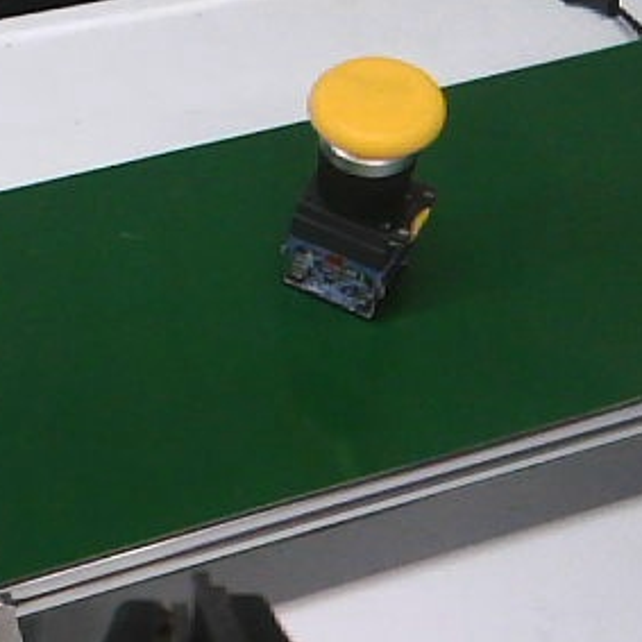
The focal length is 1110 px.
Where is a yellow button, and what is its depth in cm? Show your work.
Location: (377, 105)
Edges: (309, 107), (445, 107)
Size in the image = 445 - 309 = 136 px
Physical size ≈ 3.6 cm
Distance = focal length · physical size / size in the image = 1110 · 3.6 / 136 = 29.4 cm
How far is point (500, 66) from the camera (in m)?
0.531
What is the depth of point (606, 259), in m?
0.372
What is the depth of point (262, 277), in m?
0.370
